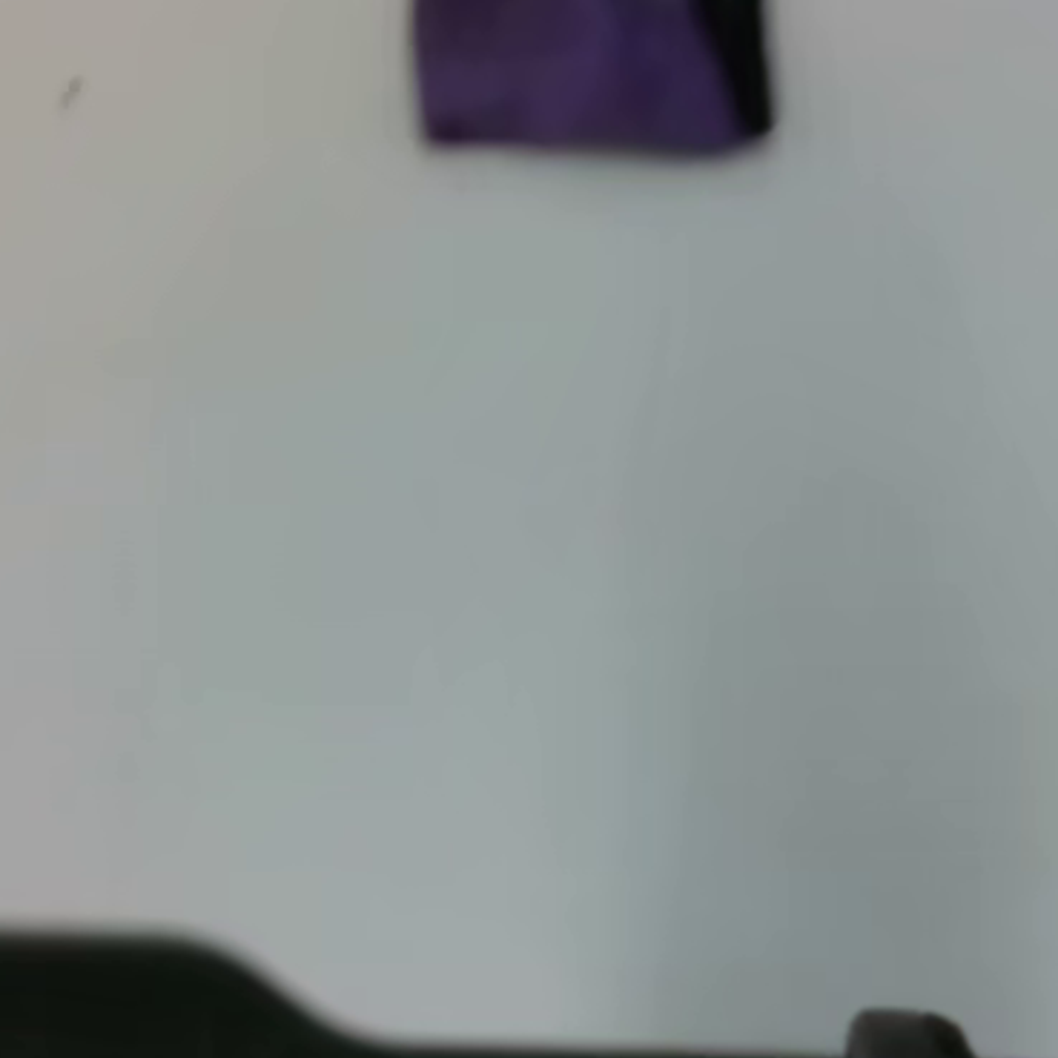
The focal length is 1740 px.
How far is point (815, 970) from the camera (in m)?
0.452
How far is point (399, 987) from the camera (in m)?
0.450
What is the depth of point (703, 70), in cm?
52.3
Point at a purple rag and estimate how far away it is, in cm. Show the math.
Position in the image: (612, 53)
Opposite edges: (417, 53), (764, 53)
Span in pixels = 764 - 417 = 347 px
Physical span ≈ 10.4 cm
Distance from the camera = focal length × physical span / span in pixels = 1740 × 10.4 / 347 = 52.1 cm
